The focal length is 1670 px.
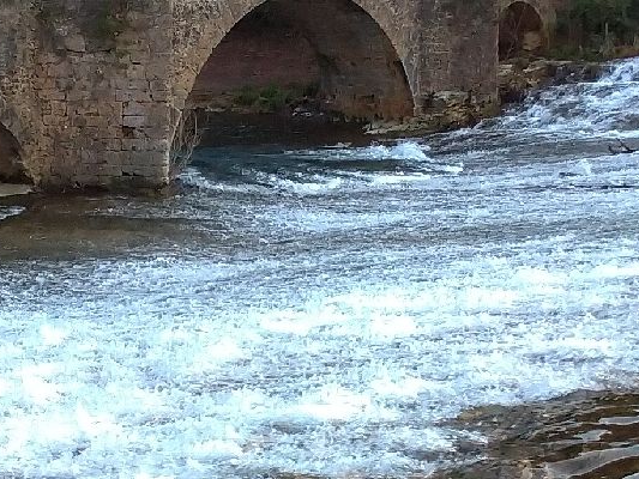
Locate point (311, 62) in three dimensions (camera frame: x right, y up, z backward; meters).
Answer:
(-0.13, 2.50, -23.57)

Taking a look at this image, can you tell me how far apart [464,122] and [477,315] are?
975 cm

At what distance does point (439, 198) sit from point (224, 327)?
15.9 ft

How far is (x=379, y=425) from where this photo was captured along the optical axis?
7828mm

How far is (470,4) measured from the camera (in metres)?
19.5

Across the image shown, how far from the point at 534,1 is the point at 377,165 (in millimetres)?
8772

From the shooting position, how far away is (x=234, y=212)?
44.3ft

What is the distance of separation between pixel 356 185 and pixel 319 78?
21.4 ft

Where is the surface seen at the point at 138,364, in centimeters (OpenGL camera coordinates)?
(-96, -66, -877)

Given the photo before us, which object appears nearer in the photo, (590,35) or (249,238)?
(249,238)

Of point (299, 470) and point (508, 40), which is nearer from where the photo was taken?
point (299, 470)

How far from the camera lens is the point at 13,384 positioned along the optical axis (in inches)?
331

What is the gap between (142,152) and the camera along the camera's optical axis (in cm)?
1450

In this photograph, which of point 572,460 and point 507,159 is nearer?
point 572,460

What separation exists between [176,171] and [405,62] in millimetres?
4682

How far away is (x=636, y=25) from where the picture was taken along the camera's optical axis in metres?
22.9

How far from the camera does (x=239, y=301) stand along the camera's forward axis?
10.2 m

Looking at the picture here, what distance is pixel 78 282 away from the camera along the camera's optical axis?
10.9 meters

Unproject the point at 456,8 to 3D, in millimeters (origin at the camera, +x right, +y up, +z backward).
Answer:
(1568, 2662, -19364)

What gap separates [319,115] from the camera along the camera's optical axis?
20.5 metres

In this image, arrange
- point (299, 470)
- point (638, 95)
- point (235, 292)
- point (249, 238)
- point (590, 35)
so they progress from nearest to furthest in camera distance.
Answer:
point (299, 470), point (235, 292), point (249, 238), point (638, 95), point (590, 35)

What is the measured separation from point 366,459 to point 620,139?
10.4m

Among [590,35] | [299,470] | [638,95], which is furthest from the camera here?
[590,35]
